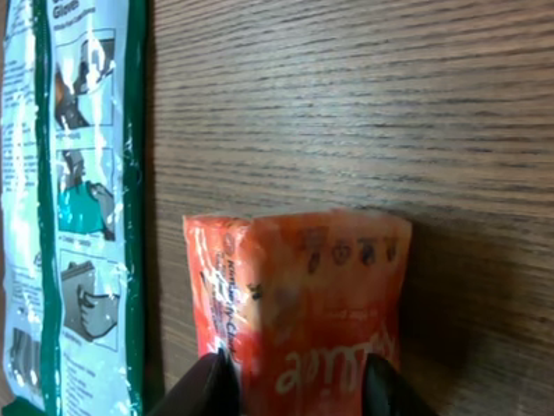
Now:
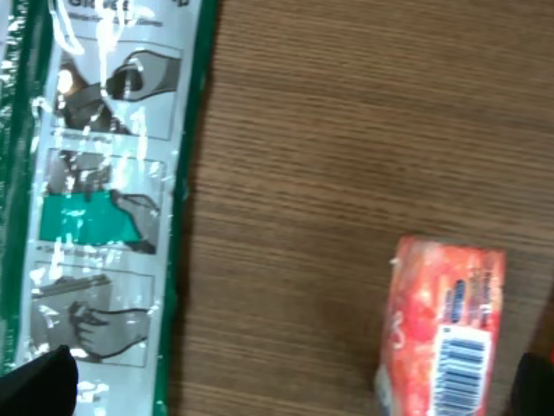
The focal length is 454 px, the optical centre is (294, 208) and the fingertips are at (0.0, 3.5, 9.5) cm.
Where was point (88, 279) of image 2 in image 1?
[83, 265]
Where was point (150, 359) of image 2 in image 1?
[120, 344]
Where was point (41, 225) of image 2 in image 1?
[59, 218]
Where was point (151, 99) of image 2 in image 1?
[98, 87]
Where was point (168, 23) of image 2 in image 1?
[99, 5]
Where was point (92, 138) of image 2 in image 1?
[73, 136]
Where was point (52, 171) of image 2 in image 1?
[59, 169]
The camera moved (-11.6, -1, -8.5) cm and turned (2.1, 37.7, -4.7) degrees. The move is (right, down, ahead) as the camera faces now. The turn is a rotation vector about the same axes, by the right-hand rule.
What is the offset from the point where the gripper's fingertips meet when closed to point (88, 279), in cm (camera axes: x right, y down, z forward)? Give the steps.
Match in image 1: (83, 265)
Lens distortion: small
Without the rotation = (83, 265) rotated by (-2.1, -37.7, 4.7) degrees = (-602, 292)
Shift in x = -602 − 88 = -690 px
Pixels from centre = -602 − 294 = -896 px
Depth = (focal length × move right − pixels from centre × move ahead) ÷ shift = (454 × (-11.6) − (-896) × (-8.5)) ÷ (-690) = (-5266.4 − 7616) ÷ (-690) = -12882.4 ÷ (-690) = 18.7 cm
Right of the camera = (x − centre x) × depth ÷ focal length = (88 − 294) × 18.7 ÷ 454 = -8.5 cm
Down from the camera = (y − centre y) × depth ÷ focal length = (279 − 208) × 18.7 ÷ 454 = 2.9 cm
From the fingertips = (right, down, depth) − fingertips = (-8.5, 2.9, 18.7) − (0.0, 3.5, 9.5) = (-8.5, -0.6, 9.2) cm
Between the fingers? no
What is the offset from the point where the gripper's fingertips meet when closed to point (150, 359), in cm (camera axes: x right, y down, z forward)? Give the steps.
Match in image 1: (120, 344)
Lens distortion: small
Without the rotation = (120, 344) rotated by (-2.1, -37.7, 4.7) degrees = (-492, 438)
Shift in x = -492 − 150 = -642 px
Pixels from centre = -492 − 294 = -786 px
Depth = (focal length × move right − pixels from centre × move ahead) ÷ shift = (454 × (-11.6) − (-786) × (-8.5)) ÷ (-642) = (-5266.4 − 6681) ÷ (-642) = -11947.4 ÷ (-642) = 18.6 cm
Right of the camera = (x − centre x) × depth ÷ focal length = (150 − 294) × 18.6 ÷ 454 = -5.9 cm
Down from the camera = (y − centre y) × depth ÷ focal length = (359 − 208) × 18.6 ÷ 454 = 6.2 cm
From the fingertips = (right, down, depth) − fingertips = (-5.9, 6.2, 18.6) − (0.0, 3.5, 9.5) = (-5.9, 2.7, 9.1) cm
Between the fingers? no
